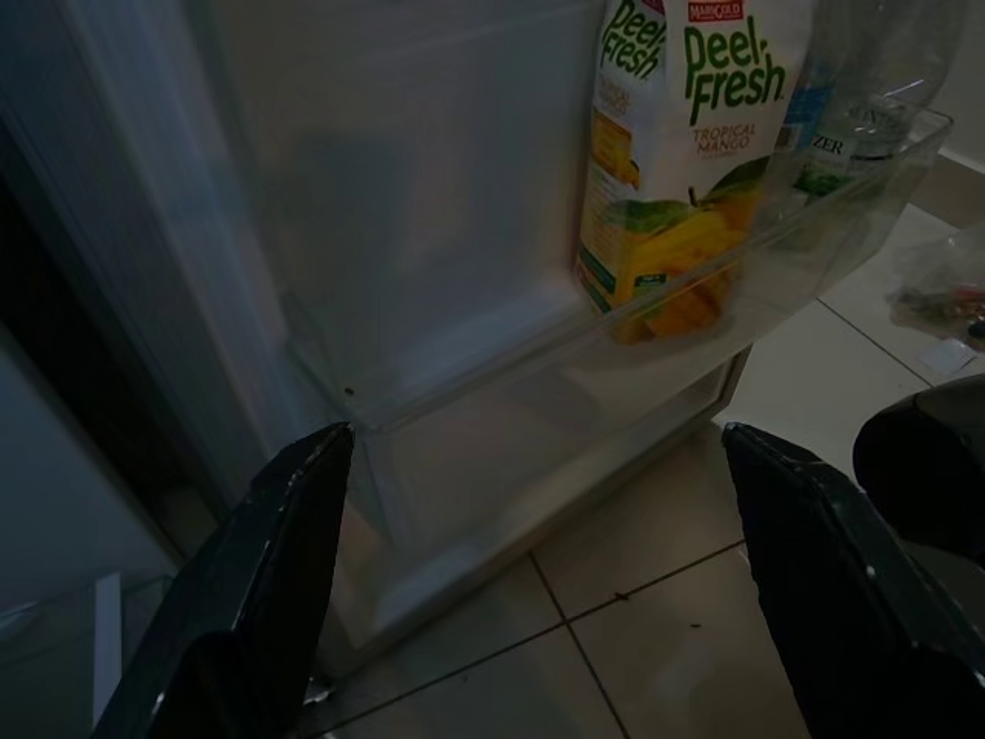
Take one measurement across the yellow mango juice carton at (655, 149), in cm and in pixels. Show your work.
Actual size ≈ 8.5 cm
Endpoints: (591, 142), (768, 162)
Apparent size = √((768 − 591)² + (162 − 142)²) = 178 px
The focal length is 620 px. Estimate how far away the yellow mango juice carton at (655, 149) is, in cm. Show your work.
Depth = focal length × actual size ÷ apparent size = 620 × 8.5 ÷ 178 = 29.6 cm
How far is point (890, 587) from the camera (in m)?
0.069
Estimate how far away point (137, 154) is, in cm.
17.9
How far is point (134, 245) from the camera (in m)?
0.201
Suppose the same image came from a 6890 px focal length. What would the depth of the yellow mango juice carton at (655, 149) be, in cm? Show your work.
Depth = focal length × actual size ÷ apparent size = 6890 × 8.5 ÷ 178 = 329.0 cm
